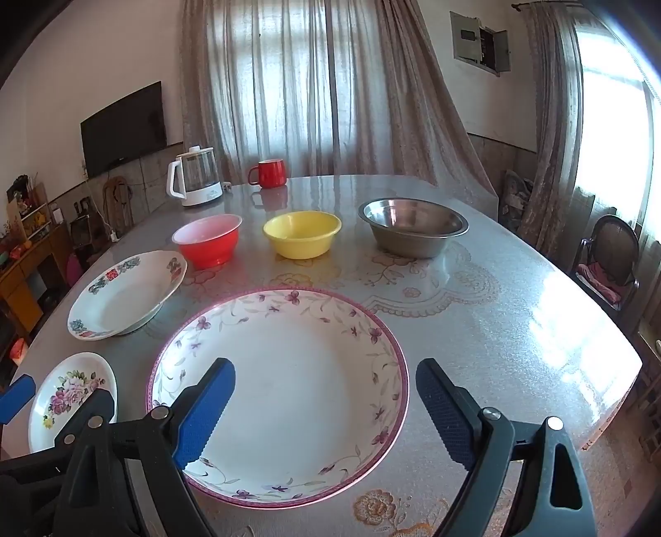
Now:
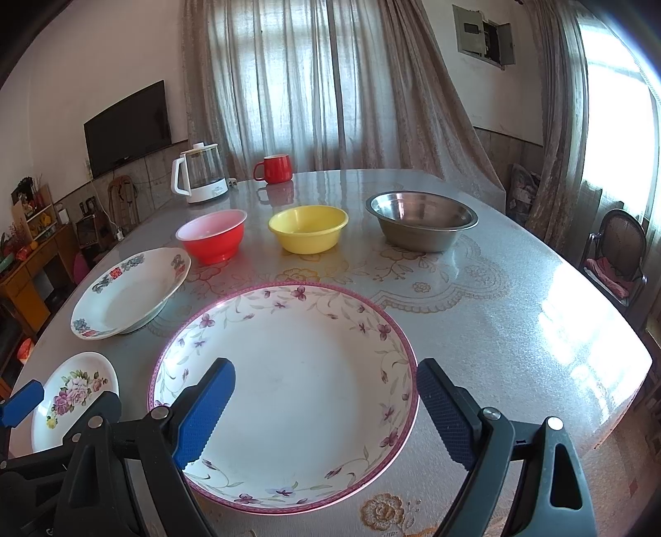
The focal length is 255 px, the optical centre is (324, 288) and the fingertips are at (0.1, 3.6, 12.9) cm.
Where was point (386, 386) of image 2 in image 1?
[377, 387]
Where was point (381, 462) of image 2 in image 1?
[371, 458]
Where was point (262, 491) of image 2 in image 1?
[258, 487]
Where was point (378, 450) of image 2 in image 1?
[370, 447]
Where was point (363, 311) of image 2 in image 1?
[355, 315]
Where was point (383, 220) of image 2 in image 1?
[375, 226]
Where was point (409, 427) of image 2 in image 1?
[399, 426]
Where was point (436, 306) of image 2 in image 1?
[426, 310]
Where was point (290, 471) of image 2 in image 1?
[284, 469]
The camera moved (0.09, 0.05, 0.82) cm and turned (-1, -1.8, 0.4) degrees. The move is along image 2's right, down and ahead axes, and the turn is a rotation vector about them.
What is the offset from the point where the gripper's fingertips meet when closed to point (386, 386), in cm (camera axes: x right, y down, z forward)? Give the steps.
In image 1: (377, 387)
Lens distortion: small
With the camera's turn undone = (377, 387) rotated by (1, 1.8, -0.4) degrees = (386, 382)
Shift in y = 382 - 386 = -4 px, too small to triangulate
Estimated depth ≈ 17.1 cm
Right of the camera ≈ 4.5 cm
Down from the camera ≈ 7.1 cm
From the fingertips = (right, down, depth) - fingertips = (4.5, 7.1, 17.1) - (0.1, 3.6, 12.9) = (4.4, 3.5, 4.2) cm
Between the fingers? no
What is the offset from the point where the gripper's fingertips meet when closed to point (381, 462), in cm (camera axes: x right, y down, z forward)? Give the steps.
In image 1: (371, 458)
Lens distortion: significant, but it mostly cancels in the depth
With the camera's turn undone = (371, 458) rotated by (1, 1.8, -0.4) degrees = (380, 452)
Shift in y = 452 - 462 = -10 px
Pixels from centre = 452 - 288 = 164 px
Depth = (focal length * move down - pixels from centre * move ahead) / shift = (255 * 0.05 - 164 * 0.82) / (-10) = (12.75 - 134.48) / (-10) = -121.73 / (-10) = 12.2 cm
Right of the camera ≈ 3.3 cm
Down from the camera ≈ 10.2 cm
From the fingertips = (right, down, depth) - fingertips = (3.3, 10.2, 12.2) - (0.1, 3.6, 12.9) = (3.2, 6.6, -0.7) cm
Between the fingers? no
